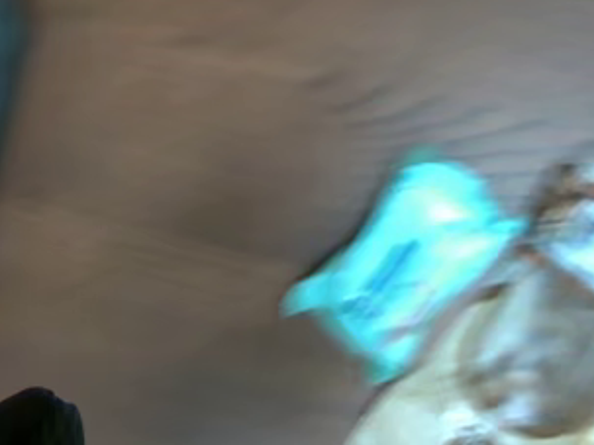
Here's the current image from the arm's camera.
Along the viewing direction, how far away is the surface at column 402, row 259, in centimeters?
I'd say 34.8 centimeters.
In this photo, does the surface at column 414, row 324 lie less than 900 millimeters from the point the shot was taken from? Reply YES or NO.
YES
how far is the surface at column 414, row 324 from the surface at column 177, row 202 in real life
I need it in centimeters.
Just about 15.9 centimeters.
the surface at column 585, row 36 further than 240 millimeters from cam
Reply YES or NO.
YES
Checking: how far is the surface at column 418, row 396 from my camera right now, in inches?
It's about 14.2 inches away.
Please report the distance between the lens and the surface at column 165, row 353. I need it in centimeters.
Roughly 39.6 centimeters from the viewpoint.
